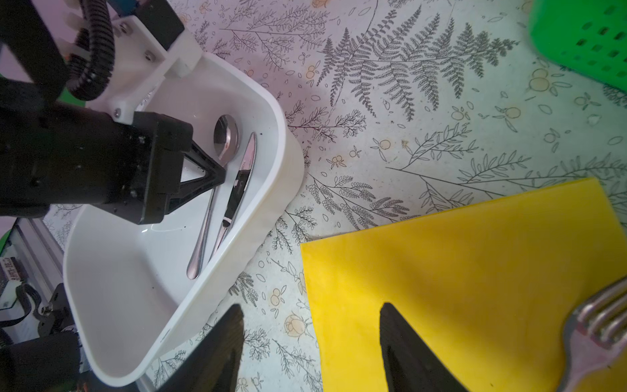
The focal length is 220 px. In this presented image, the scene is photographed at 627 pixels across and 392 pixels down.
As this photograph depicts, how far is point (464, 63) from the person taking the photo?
176 mm

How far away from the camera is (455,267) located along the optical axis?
0.156 metres

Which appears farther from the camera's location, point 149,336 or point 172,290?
point 172,290

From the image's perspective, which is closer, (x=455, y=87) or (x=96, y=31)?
(x=96, y=31)

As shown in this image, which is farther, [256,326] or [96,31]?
[256,326]

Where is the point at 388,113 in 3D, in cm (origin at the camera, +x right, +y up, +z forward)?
(6.4, 6.6, 19.1)

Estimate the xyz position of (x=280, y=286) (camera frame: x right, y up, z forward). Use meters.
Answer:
(-0.029, -0.075, 0.202)

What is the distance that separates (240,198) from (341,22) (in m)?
0.196

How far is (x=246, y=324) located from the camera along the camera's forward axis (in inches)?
8.18

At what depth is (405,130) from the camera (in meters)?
0.185

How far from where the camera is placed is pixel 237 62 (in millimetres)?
266

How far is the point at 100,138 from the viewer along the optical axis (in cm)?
12.7

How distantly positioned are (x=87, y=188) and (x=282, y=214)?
0.437 ft

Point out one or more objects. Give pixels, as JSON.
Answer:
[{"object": "white rounded rectangular plastic tray", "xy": [282, 139]}]

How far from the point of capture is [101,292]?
0.710 ft

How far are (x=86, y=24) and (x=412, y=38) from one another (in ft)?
0.755

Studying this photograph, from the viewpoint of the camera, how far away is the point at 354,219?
0.188 m

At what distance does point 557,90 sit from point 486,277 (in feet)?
0.422
